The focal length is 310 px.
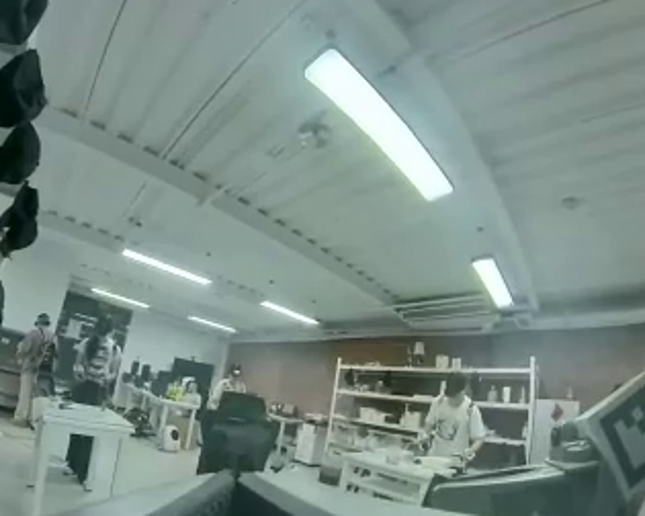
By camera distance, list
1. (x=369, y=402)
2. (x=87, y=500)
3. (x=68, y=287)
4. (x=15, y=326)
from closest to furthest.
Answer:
1. (x=87, y=500)
2. (x=15, y=326)
3. (x=68, y=287)
4. (x=369, y=402)

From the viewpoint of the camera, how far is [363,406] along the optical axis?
468.5 cm

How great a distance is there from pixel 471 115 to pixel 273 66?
47.61 inches

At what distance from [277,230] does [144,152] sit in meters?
1.49

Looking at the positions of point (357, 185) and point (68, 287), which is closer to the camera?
point (357, 185)

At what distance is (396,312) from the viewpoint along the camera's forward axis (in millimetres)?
4734

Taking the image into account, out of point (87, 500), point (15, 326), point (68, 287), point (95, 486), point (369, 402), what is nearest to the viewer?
point (87, 500)

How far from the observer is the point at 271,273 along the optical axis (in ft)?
14.26

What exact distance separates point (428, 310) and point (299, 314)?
1.95 metres

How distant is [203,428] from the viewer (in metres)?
1.65

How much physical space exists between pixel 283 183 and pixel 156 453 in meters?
3.70

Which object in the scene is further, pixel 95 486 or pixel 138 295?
pixel 138 295

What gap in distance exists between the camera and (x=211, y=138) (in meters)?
2.20

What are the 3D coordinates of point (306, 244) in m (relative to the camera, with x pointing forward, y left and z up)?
(3.487, 0.176, 0.149)

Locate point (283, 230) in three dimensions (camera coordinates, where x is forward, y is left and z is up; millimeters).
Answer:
(3270, 396, 294)

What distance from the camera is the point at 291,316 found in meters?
4.98

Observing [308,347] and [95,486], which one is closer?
[95,486]

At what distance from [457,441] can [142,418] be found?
4397 mm

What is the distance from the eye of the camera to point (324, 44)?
5.201ft

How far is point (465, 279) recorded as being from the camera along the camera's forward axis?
13.104ft

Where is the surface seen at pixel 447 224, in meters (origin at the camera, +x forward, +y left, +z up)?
(3.008, -1.167, 0.330)

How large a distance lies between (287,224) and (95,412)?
2.54 metres

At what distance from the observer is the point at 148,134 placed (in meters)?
2.12
